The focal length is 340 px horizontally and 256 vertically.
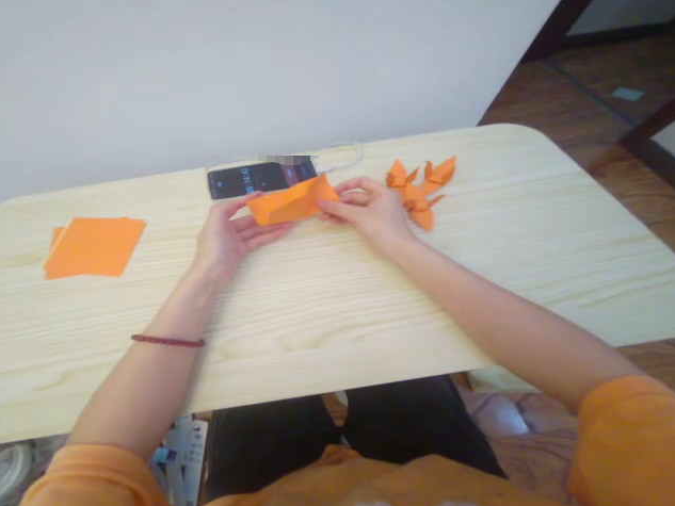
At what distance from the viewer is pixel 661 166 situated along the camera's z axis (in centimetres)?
149.5

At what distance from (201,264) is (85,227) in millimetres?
225

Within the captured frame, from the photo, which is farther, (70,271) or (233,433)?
(233,433)

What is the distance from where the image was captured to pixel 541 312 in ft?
1.017

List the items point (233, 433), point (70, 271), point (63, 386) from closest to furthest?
point (63, 386), point (70, 271), point (233, 433)

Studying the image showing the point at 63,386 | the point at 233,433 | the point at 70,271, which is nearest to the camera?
the point at 63,386

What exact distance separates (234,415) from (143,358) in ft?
0.716

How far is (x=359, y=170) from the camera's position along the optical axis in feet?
1.535

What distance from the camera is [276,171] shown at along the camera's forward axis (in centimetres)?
44.8

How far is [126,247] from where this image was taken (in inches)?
14.87

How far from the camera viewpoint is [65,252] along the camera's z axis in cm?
36.7

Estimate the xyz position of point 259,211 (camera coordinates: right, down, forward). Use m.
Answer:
(-0.087, -0.062, 0.365)

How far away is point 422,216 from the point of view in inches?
16.50

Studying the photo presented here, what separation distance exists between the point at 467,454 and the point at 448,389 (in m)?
0.089

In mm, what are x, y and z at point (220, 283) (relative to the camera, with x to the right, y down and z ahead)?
(-115, 40, 319)

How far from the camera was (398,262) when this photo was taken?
0.351 meters

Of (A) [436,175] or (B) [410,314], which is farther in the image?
(A) [436,175]

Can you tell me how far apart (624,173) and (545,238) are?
1448mm

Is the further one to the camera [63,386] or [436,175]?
[436,175]

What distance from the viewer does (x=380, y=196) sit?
1.218 ft

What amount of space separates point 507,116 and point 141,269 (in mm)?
1728

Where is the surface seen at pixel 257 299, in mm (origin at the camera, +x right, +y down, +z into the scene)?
(-85, 64, 349)

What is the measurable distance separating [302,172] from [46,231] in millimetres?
348
